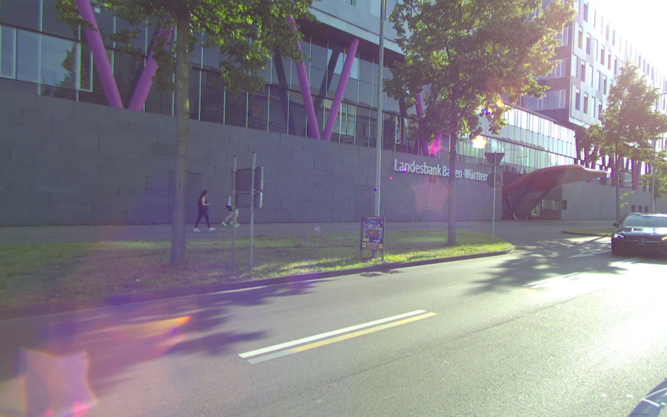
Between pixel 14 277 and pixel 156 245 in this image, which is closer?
pixel 14 277

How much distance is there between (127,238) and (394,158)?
18914 mm

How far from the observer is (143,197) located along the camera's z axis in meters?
17.7

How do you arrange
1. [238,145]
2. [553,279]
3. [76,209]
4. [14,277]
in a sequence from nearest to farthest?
[14,277], [553,279], [76,209], [238,145]

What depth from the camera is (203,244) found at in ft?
40.0

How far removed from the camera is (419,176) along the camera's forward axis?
96.7 feet

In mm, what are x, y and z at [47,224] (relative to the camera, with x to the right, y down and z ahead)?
(-11222, 610, 15531)

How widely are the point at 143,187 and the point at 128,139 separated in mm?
2106

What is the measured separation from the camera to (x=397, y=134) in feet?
109

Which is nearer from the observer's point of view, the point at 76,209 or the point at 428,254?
the point at 428,254

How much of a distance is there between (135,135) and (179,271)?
11.9m

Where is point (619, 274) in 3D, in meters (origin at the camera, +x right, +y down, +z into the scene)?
(6.79, 1.50, 9.11)

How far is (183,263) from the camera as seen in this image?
824cm

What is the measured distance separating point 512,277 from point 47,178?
16.9 m

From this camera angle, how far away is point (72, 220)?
52.9 feet

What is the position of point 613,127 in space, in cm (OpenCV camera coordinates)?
(1878, -523, 2575)

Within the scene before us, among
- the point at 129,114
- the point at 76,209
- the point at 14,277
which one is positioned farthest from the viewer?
the point at 129,114

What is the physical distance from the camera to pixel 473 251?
488 inches

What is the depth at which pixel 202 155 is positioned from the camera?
19274 mm

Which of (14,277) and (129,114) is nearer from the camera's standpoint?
(14,277)

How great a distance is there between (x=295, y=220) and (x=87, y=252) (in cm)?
1333

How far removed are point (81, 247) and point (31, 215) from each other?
22.6 ft

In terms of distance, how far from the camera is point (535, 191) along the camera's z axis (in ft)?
153
